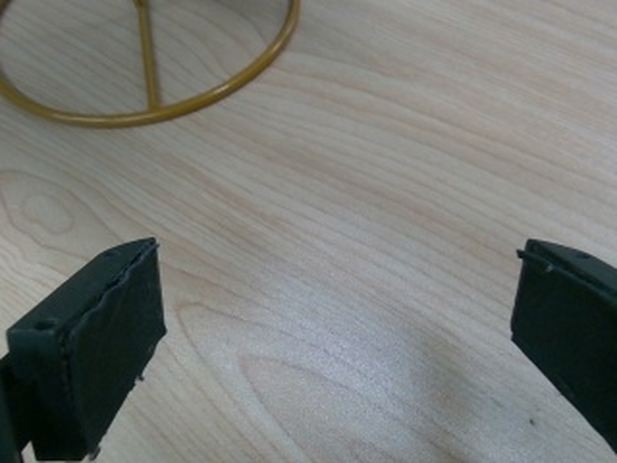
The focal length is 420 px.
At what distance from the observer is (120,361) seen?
0.240ft

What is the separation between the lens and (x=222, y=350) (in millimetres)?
129

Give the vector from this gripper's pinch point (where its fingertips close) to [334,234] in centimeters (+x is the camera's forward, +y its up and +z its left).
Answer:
(3.5, 0.7, -0.3)

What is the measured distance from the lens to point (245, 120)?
0.17m

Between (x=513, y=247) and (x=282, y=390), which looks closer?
(x=282, y=390)

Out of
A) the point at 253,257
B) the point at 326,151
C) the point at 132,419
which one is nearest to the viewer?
the point at 132,419

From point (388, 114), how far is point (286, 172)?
0.165 ft

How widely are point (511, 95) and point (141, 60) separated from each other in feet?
0.54

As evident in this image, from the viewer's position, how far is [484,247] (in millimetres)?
144

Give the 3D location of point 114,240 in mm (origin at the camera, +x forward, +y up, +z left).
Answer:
(147, -3, 69)

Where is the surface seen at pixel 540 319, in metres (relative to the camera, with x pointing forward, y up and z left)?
(0.084, -0.017, -0.046)

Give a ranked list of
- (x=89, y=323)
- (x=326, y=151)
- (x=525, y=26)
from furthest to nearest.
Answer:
(x=525, y=26) > (x=326, y=151) > (x=89, y=323)

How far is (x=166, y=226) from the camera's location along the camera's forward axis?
14.9cm

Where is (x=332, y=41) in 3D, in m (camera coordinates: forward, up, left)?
(0.195, 0.089, -0.011)

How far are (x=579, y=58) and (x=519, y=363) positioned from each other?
0.14 meters

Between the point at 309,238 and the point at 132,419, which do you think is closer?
the point at 132,419

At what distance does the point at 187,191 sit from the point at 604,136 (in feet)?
0.54

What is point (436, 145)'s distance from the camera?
6.50 inches

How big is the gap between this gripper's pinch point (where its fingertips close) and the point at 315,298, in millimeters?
28

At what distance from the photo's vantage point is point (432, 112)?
173mm

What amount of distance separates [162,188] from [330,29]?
0.365 ft

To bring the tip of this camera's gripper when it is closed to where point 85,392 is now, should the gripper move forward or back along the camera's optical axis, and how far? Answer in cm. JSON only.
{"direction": "back", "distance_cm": 5.0}

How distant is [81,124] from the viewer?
0.17 meters

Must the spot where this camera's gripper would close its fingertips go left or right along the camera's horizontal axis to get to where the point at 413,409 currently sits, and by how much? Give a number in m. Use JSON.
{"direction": "right", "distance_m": 0.024}

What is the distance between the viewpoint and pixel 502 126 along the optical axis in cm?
16.9

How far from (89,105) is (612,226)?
21.1 centimetres

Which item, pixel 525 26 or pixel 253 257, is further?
pixel 525 26
